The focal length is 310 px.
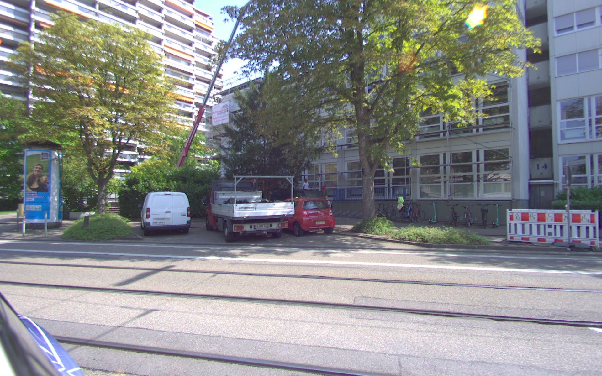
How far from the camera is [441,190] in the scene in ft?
63.8

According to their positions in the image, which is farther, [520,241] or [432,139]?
[432,139]

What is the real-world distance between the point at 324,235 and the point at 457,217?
8.76 metres

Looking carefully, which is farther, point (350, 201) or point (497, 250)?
point (350, 201)

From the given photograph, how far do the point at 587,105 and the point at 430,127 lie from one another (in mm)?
10423

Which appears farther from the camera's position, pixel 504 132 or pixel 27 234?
pixel 504 132

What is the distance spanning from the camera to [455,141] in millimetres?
19018

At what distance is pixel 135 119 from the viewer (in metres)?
14.4

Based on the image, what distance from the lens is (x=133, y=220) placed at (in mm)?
19390

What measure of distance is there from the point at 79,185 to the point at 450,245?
21.2 m

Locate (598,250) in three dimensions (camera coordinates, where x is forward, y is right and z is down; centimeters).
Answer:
(823, 794, 163)

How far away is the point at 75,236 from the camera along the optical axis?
1180cm

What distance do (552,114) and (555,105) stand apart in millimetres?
603

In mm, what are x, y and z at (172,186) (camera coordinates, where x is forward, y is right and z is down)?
(19464, -7673, -25)

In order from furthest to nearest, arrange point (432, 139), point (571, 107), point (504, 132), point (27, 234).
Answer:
point (571, 107) > point (432, 139) > point (504, 132) > point (27, 234)

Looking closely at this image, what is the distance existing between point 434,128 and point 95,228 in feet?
63.0

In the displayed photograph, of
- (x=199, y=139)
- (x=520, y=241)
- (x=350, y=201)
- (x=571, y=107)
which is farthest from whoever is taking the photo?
(x=199, y=139)

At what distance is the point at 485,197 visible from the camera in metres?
18.0

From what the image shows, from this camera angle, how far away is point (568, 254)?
8.52 m

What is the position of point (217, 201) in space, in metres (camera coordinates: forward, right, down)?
(12.51, -3.14, 0.56)

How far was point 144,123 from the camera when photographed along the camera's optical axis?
1517cm

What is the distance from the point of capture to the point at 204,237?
11555mm

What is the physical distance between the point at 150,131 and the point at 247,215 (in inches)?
442
